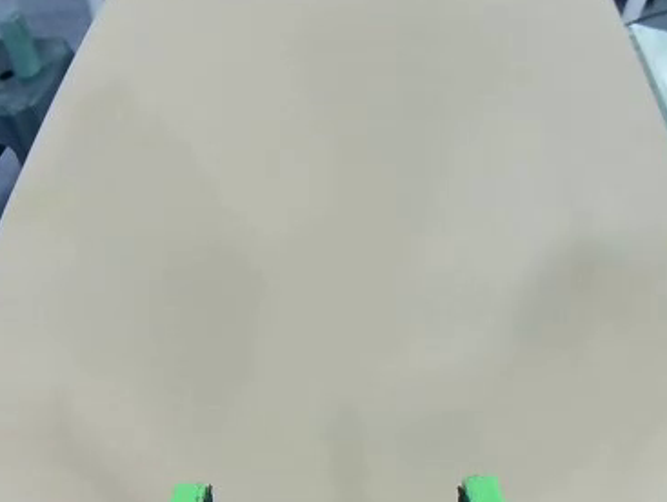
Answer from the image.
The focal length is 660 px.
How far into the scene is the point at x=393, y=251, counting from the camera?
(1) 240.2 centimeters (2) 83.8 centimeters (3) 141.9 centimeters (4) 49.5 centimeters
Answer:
(4)
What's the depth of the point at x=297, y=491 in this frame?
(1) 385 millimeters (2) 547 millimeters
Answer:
(1)
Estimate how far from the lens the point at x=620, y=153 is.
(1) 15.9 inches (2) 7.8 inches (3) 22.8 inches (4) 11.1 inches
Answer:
(3)
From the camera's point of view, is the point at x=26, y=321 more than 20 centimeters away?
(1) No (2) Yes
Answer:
(2)
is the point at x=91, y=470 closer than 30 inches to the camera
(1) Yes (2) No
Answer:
(1)
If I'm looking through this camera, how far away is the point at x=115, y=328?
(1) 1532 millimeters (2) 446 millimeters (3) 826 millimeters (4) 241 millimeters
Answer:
(2)
